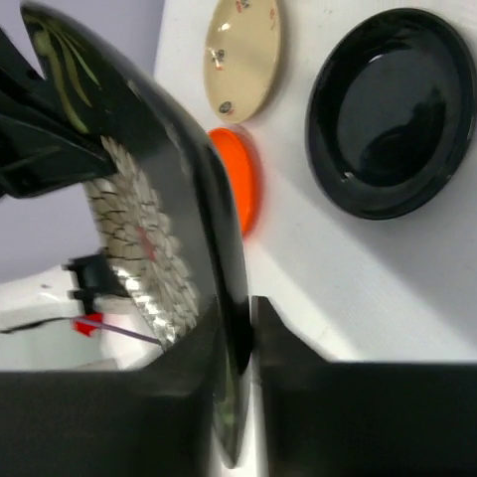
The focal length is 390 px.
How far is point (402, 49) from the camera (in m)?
0.277
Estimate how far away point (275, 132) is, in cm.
41.6
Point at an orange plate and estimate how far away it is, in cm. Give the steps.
Location: (238, 153)
Endpoints: (227, 129), (256, 216)
Apparent size = √((256 − 227)² + (216 − 129)²) = 92 px
Physical size ≈ 10.9 cm
Distance from the camera = focal length × physical size ÷ apparent size = 390 × 10.9 ÷ 92 = 46.2 cm
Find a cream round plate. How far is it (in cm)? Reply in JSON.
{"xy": [241, 57], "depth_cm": 44.5}
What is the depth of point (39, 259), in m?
0.855
